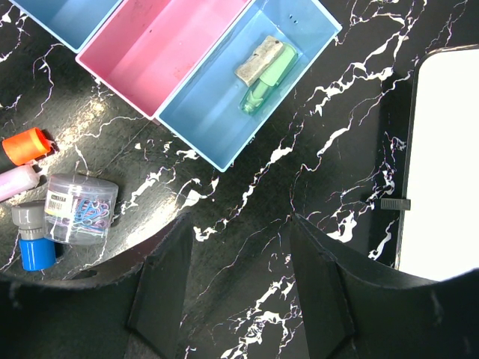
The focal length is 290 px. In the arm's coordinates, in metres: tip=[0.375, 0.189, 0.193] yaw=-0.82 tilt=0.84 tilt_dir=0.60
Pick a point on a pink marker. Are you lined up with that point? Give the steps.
Pink marker: at (19, 179)
Spot straight below the gripper: (213, 192)
Gap right in the picture ≈ -0.189 m
Gap up in the picture ≈ 0.017 m
Picture right, in the arm's axes = (cos(yaw), sin(yaw)) = (cos(-0.82), sin(-0.82)) = (0.682, -0.731)
Picture up, in the arm's axes = (-sin(yaw), cos(yaw)) = (0.731, 0.682)
Move = gap right · picture right + gap up · picture up = -0.189 · (0.682, -0.731) + 0.017 · (0.731, 0.682) = (-0.116, 0.150) m
Goal = tip + move = (0.375, 0.189) + (-0.116, 0.150) = (0.259, 0.339) m
Distance to move = √((-0.116)² + 0.150²) = 0.190 m
Lined up (within 0.02 m)? 0.190 ≥ 0.02, so no
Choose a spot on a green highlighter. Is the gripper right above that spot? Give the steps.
Green highlighter: at (275, 74)
Spot straight below the gripper: (213, 192)
Gap right in the picture ≈ 0.064 m
Gap up in the picture ≈ 0.125 m
Picture right, in the arm's axes = (cos(yaw), sin(yaw)) = (cos(-0.82), sin(-0.82)) = (0.682, -0.731)
Picture up, in the arm's axes = (-sin(yaw), cos(yaw)) = (0.731, 0.682)
Move = gap right · picture right + gap up · picture up = 0.064 · (0.682, -0.731) + 0.125 · (0.731, 0.682) = (0.135, 0.038) m
Goal = tip + move = (0.375, 0.189) + (0.135, 0.038) = (0.510, 0.227) m
Distance to move = √(0.135² + 0.038²) = 0.140 m
Lined up (within 0.02 m)? 0.140 ≥ 0.02, so no
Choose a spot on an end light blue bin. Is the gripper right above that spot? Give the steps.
End light blue bin: at (203, 114)
Spot straight below the gripper: (213, 192)
Gap right in the picture ≈ -0.010 m
Gap up in the picture ≈ 0.086 m
Picture right, in the arm's axes = (cos(yaw), sin(yaw)) = (cos(-0.82), sin(-0.82)) = (0.682, -0.731)
Picture up, in the arm's axes = (-sin(yaw), cos(yaw)) = (0.731, 0.682)
Move = gap right · picture right + gap up · picture up = -0.010 · (0.682, -0.731) + 0.086 · (0.731, 0.682) = (0.056, 0.066) m
Goal = tip + move = (0.375, 0.189) + (0.056, 0.066) = (0.431, 0.255) m
Distance to move = √(0.056² + 0.066²) = 0.087 m
Lined up (within 0.02 m)? 0.087 ≥ 0.02, so no
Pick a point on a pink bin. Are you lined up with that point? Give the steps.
Pink bin: at (153, 41)
Spot straight below the gripper: (213, 192)
Gap right in the picture ≈ -0.061 m
Gap up in the picture ≈ 0.158 m
Picture right, in the arm's axes = (cos(yaw), sin(yaw)) = (cos(-0.82), sin(-0.82)) = (0.682, -0.731)
Picture up, in the arm's axes = (-sin(yaw), cos(yaw)) = (0.731, 0.682)
Move = gap right · picture right + gap up · picture up = -0.061 · (0.682, -0.731) + 0.158 · (0.731, 0.682) = (0.074, 0.152) m
Goal = tip + move = (0.375, 0.189) + (0.074, 0.152) = (0.449, 0.341) m
Distance to move = √(0.074² + 0.152²) = 0.169 m
Lined up (within 0.02 m)? 0.169 ≥ 0.02, so no
